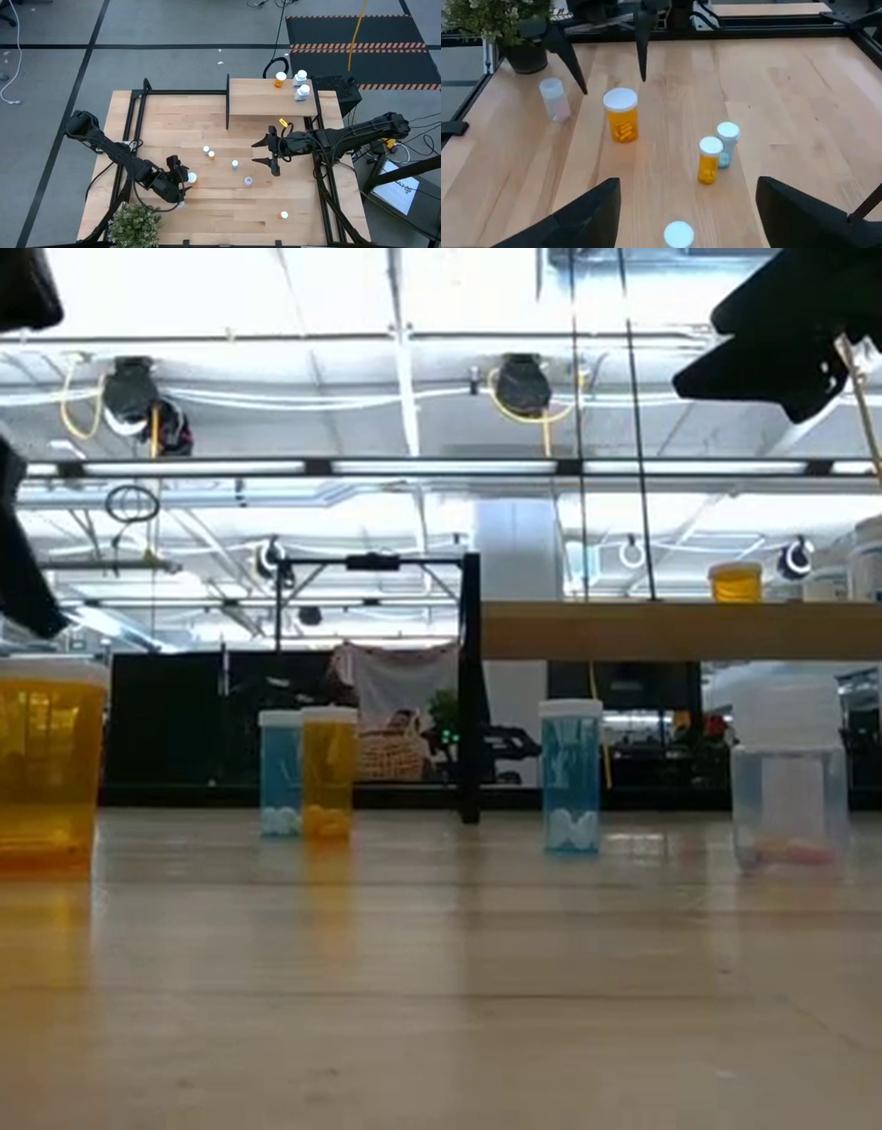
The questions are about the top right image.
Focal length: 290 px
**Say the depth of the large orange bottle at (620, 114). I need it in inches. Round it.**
roughly 15 in

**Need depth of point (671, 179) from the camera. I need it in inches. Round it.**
roughly 14 in

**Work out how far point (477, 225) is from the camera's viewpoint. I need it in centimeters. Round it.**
roughly 32 cm

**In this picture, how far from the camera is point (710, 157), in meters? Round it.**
roughly 0.32 m

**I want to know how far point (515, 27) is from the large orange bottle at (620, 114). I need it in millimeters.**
roughly 215 mm

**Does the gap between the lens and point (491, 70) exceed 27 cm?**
yes

